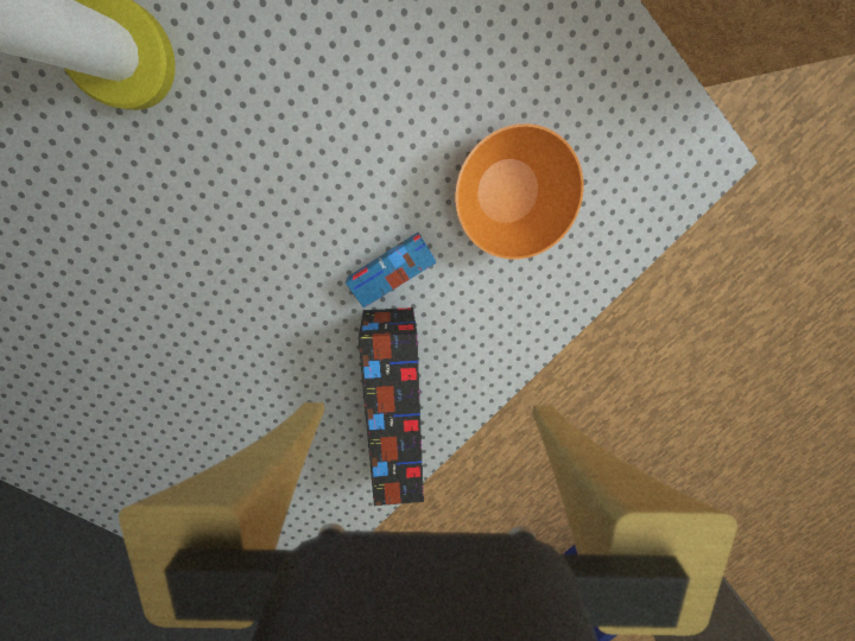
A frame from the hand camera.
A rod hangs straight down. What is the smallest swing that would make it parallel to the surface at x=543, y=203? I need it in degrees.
41 deg
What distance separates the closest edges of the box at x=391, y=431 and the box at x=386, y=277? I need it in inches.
0.4 inches
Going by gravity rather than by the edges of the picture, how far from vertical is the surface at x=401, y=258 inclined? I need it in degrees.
89 deg
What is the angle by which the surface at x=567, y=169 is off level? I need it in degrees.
63 deg
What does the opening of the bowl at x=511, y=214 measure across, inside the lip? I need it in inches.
4.8 inches
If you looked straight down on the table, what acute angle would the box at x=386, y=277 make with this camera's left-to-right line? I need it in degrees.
32 deg
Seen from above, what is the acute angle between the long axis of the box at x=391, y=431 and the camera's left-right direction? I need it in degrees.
88 deg
